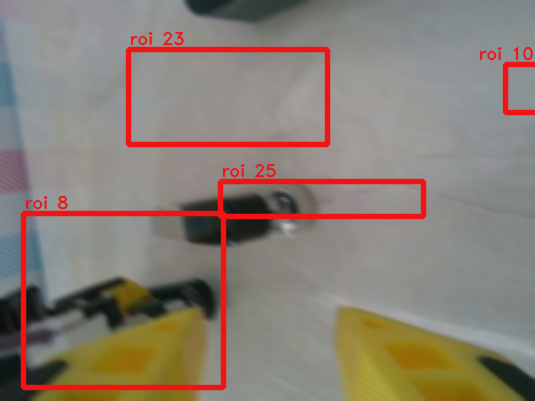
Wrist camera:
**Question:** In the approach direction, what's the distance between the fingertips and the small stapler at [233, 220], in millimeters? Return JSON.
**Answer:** {"estimate_mm": 86}

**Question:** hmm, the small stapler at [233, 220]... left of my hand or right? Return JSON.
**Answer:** {"estimate": "left"}

